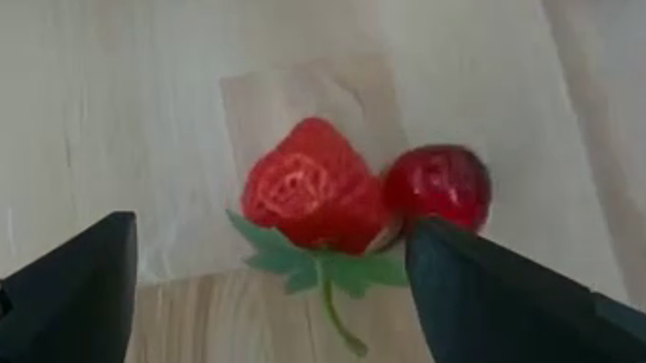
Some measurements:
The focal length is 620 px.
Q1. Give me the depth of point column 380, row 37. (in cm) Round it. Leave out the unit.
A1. 16

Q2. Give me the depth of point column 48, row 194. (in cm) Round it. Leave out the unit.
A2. 15

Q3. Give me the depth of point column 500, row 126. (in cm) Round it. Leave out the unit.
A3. 16

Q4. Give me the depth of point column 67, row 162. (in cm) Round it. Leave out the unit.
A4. 15

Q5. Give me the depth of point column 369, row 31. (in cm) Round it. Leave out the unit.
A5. 16

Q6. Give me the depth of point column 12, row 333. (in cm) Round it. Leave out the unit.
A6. 6

